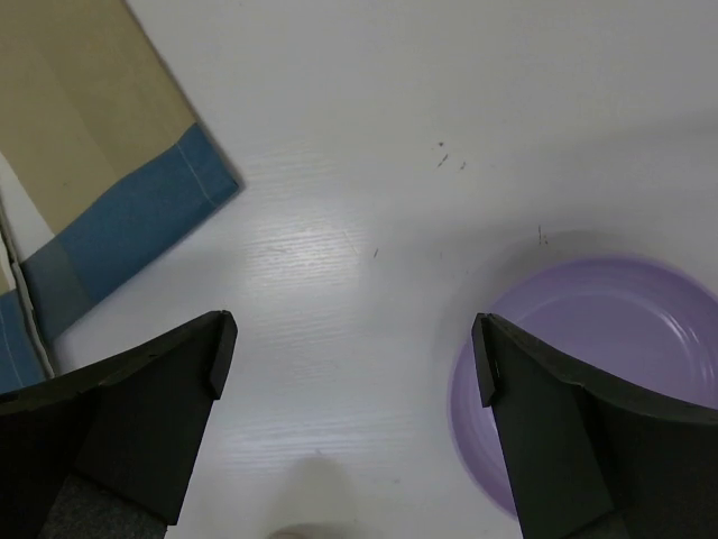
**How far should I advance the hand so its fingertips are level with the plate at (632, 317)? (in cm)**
~8.9 centimeters

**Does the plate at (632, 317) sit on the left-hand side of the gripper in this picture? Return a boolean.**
False

